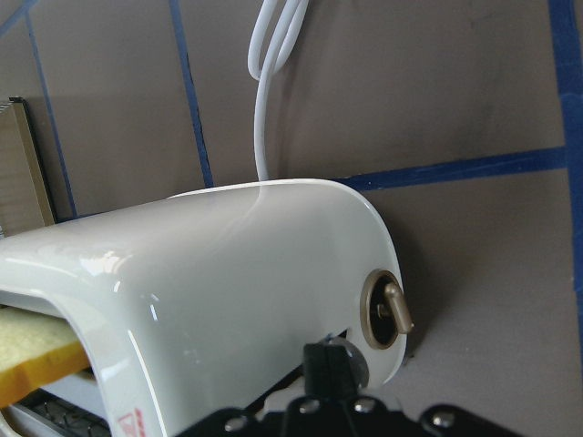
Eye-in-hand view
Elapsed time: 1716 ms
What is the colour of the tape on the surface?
The tape on the surface is blue.
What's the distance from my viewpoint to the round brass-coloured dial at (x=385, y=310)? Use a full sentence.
By my estimate, the round brass-coloured dial at (x=385, y=310) is 20.7 cm from the camera.
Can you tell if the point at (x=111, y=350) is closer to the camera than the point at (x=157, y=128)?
yes
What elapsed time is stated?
The stated elapsed time is 1716 ms.
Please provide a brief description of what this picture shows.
The picture shows a glossy toaster with a slice of bread-like food in its opening, resting on a taped surface with part of a black gripper visible at the bottom edge.
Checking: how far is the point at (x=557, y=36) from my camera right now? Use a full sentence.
Measured from the camera, the point at (x=557, y=36) is 18.0 cm away.
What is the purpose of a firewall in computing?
A firewall monitors and filters network traffic in order to block unauthorised access.
